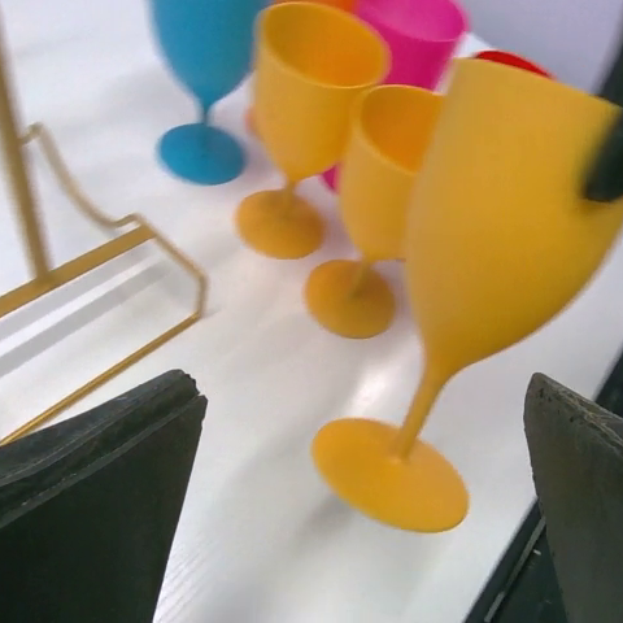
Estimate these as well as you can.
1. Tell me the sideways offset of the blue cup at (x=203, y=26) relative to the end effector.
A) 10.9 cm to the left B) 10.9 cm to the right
A
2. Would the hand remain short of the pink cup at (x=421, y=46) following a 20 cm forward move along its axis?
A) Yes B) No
A
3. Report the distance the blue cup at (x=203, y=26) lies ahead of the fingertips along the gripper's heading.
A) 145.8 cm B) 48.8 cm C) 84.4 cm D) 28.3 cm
D
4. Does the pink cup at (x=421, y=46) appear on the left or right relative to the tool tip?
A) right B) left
A
